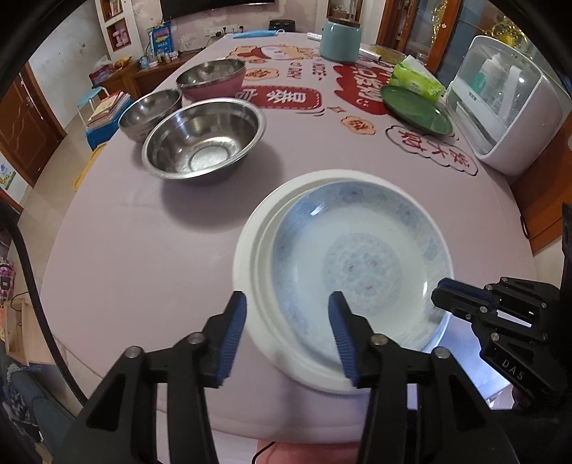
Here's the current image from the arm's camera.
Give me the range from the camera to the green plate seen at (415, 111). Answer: Approximately 34 centimetres
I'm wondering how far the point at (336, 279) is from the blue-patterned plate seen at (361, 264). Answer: Approximately 3 centimetres
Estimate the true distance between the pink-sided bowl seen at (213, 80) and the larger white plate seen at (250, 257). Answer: Approximately 27 centimetres
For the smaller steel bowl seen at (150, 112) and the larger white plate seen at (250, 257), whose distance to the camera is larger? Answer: The smaller steel bowl
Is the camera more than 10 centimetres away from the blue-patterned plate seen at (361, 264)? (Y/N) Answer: Y
